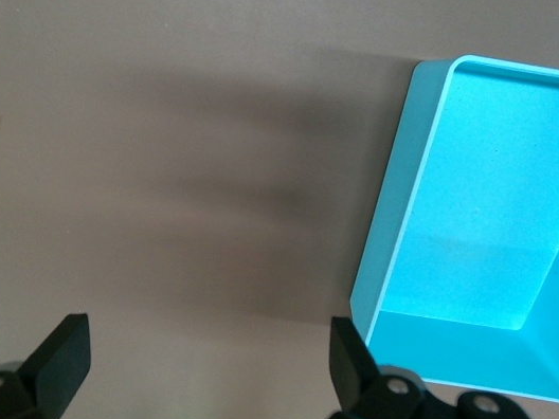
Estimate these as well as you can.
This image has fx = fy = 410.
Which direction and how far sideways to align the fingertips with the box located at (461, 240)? Estimate: 270 millimetres right.
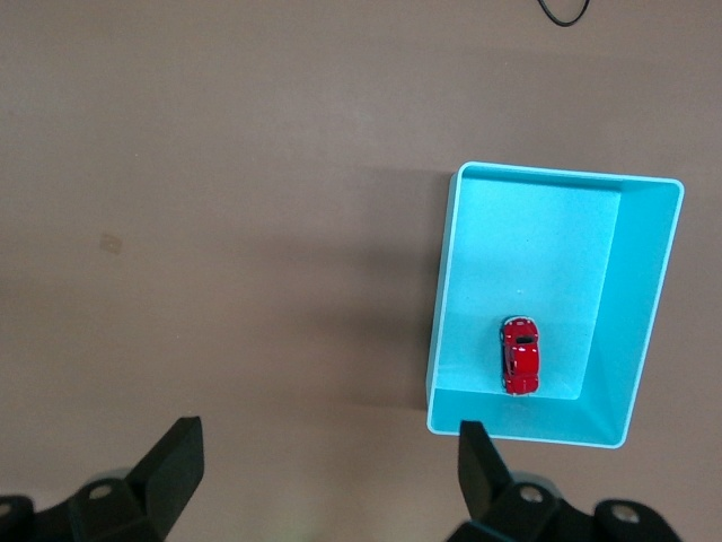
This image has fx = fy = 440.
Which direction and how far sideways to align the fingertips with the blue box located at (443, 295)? Estimate: 103 millimetres right.
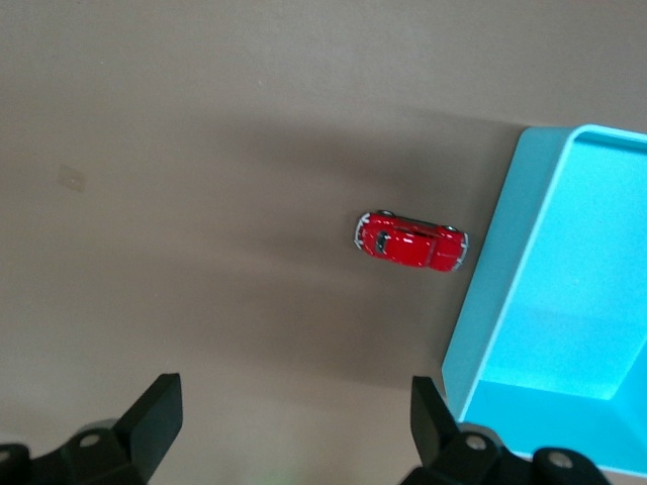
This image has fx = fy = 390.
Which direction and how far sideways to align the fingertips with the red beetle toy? Estimate: 95 millimetres right.
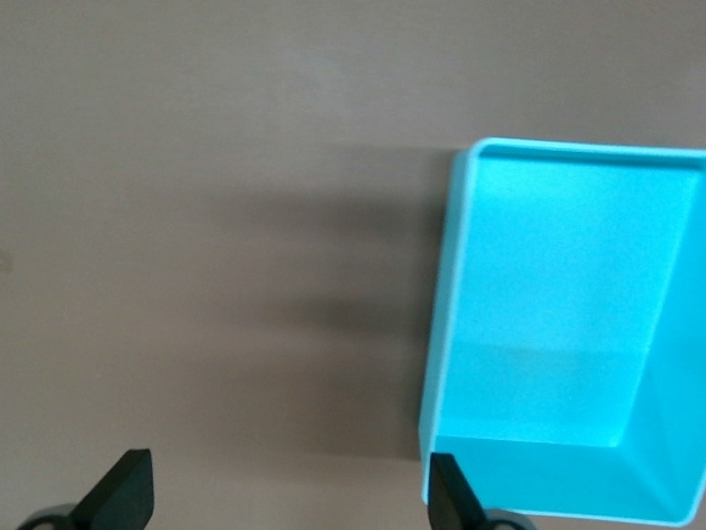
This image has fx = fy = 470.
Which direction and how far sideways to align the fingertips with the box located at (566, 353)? Estimate: 259 millimetres right.
